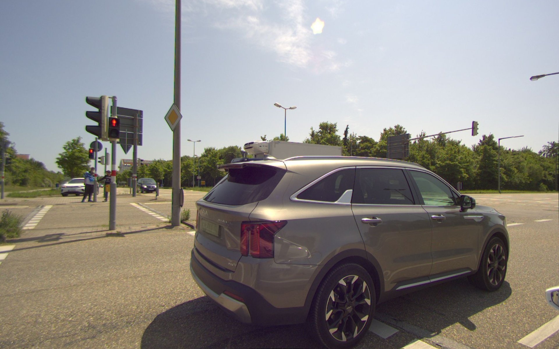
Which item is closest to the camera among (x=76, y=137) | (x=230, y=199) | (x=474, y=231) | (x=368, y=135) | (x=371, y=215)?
(x=230, y=199)

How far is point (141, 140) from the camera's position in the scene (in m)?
23.2

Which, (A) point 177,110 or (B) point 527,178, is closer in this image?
(A) point 177,110

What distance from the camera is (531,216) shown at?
12065mm

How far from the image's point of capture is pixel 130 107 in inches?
892

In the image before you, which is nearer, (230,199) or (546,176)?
(230,199)

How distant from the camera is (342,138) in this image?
196 feet

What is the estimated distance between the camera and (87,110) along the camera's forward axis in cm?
746

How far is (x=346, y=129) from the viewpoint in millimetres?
60110

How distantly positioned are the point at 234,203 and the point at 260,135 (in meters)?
64.0

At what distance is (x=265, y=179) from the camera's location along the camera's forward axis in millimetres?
2369

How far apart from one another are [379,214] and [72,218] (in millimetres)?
10188

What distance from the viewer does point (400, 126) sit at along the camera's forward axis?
57377mm

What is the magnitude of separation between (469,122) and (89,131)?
27.1m

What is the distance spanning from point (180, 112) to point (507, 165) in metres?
71.1

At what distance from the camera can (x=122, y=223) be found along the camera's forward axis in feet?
27.6

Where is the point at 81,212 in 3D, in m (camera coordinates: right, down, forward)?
(-7.58, 1.30, 10.85)

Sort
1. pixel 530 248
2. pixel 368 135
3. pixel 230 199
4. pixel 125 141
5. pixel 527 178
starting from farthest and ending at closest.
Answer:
pixel 527 178 → pixel 368 135 → pixel 125 141 → pixel 530 248 → pixel 230 199

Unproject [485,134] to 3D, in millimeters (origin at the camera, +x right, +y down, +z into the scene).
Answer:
(46787, -9375, 65776)

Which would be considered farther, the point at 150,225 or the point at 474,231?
the point at 150,225

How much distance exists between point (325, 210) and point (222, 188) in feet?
2.95

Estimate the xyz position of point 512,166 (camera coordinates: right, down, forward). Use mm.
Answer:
(49267, -2055, 61176)

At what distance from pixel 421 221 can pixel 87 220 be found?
9483 millimetres
